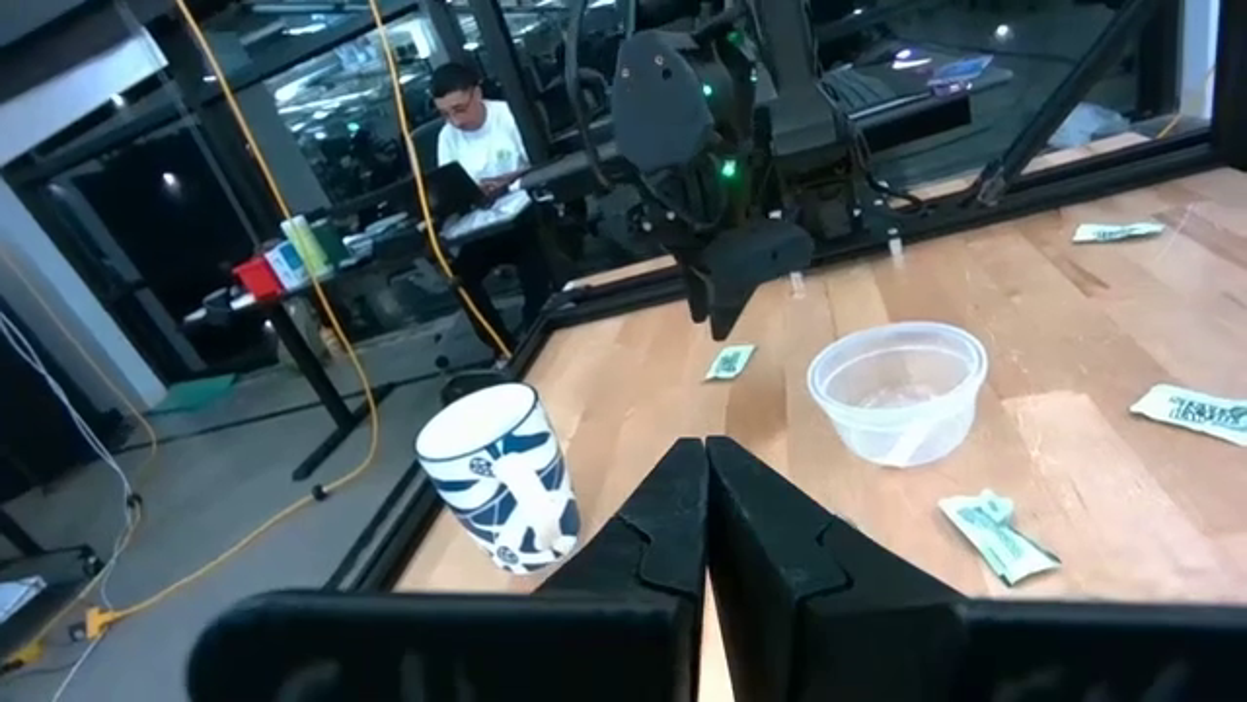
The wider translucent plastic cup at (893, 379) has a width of nine centimetres.
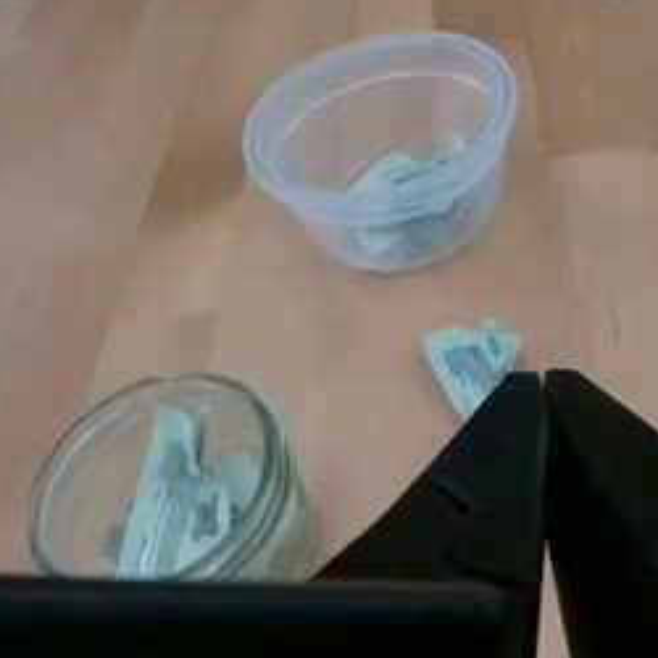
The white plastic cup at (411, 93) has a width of ten centimetres.
